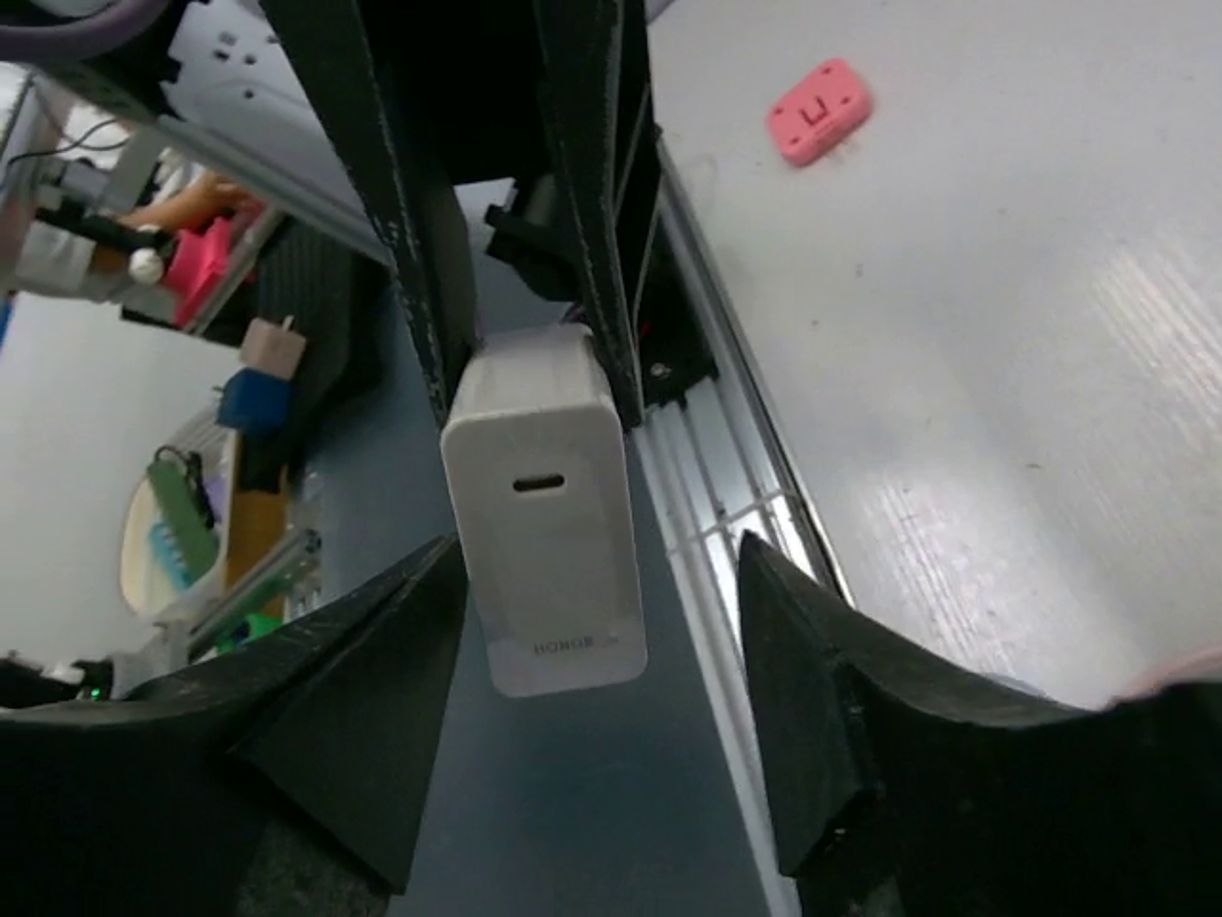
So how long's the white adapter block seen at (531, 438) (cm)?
6.9
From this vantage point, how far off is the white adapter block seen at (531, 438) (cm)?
11.8
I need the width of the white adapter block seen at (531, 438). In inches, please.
1.1
